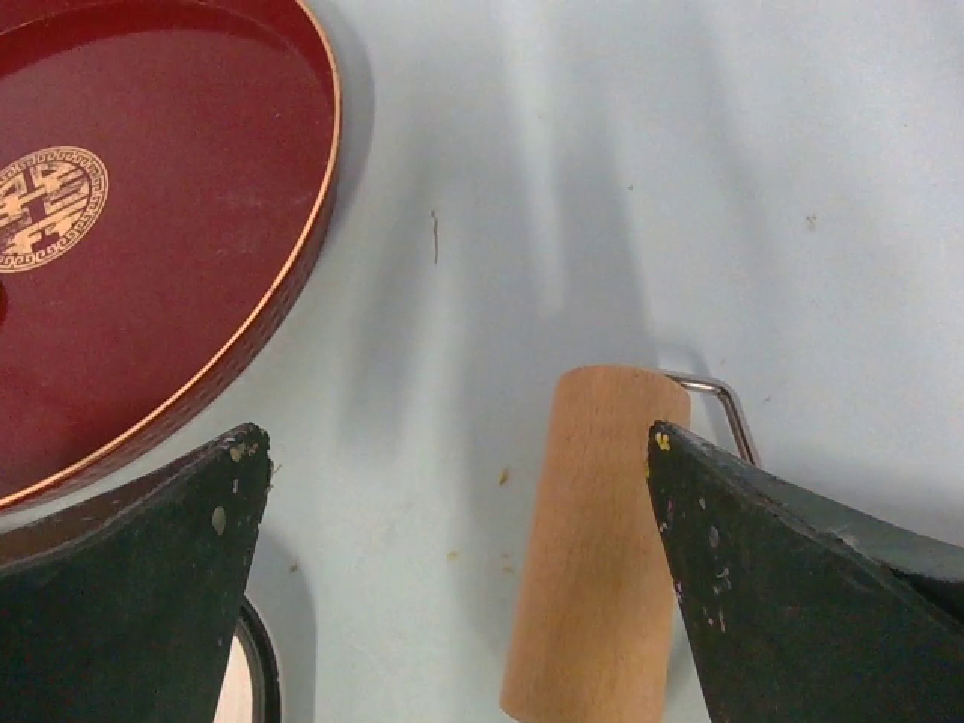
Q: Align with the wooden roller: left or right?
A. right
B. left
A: A
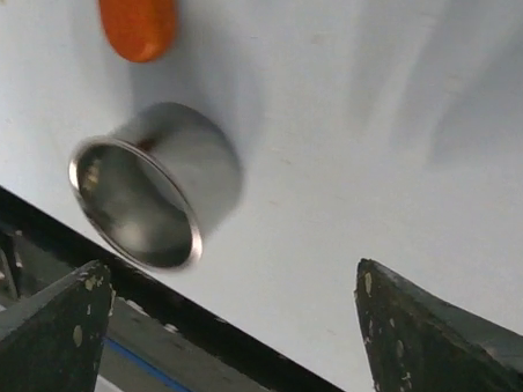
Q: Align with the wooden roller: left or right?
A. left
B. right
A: A
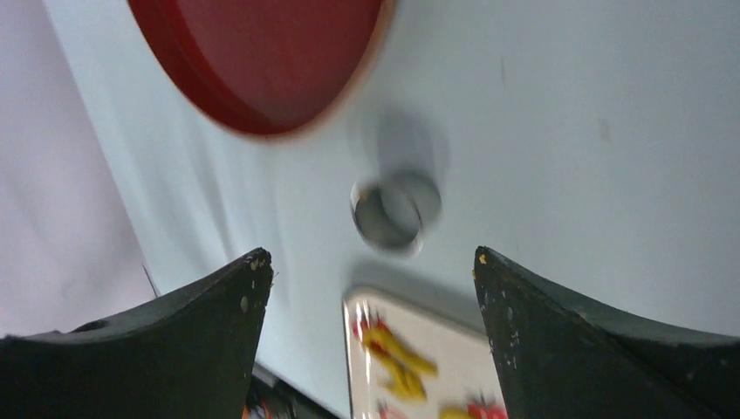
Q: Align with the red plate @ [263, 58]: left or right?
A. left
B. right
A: A
